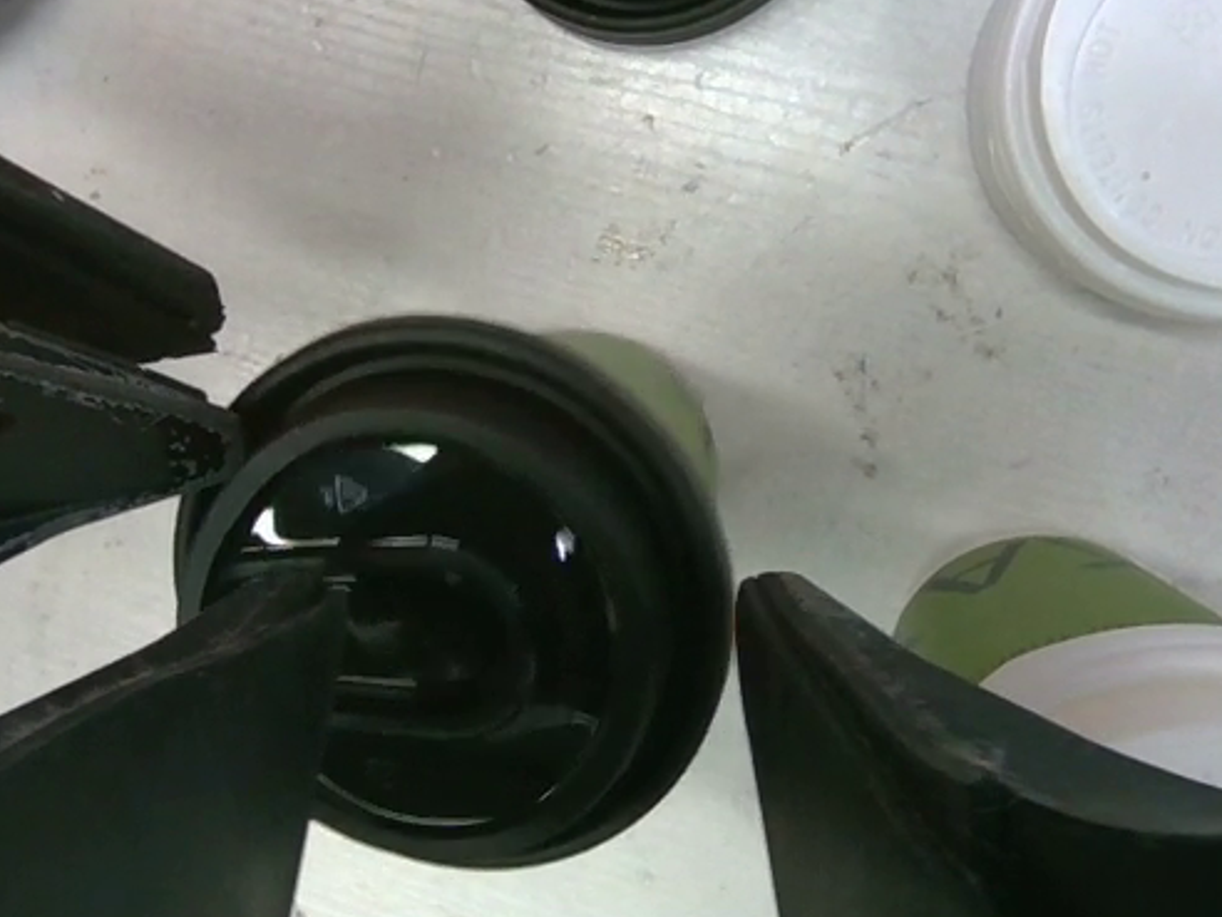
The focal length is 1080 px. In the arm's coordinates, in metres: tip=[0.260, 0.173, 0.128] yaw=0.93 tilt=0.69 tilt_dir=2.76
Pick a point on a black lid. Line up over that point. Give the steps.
Black lid: pixel (463, 475)
Spot straight below the gripper: (531, 582)
Error right in the image ≈ -0.008 m
Error up in the image ≈ 0.015 m
Image right, in the arm's axes = (cos(yaw), sin(yaw)) = (cos(0.93), sin(0.93)) = (0.598, 0.802)
Image up, in the arm's axes = (-sin(yaw), cos(yaw)) = (-0.802, 0.598)
Move = error right · image right + error up · image up = -0.008 · (0.598, 0.802) + 0.015 · (-0.802, 0.598) = (-0.017, 0.003) m
New position = tip + move = (0.260, 0.173) + (-0.017, 0.003) = (0.243, 0.176) m
Distance to move = √((-0.017)² + 0.003²) = 0.017 m
Lined up already (within 0.02 m)? 0.017 < 0.02, so yes
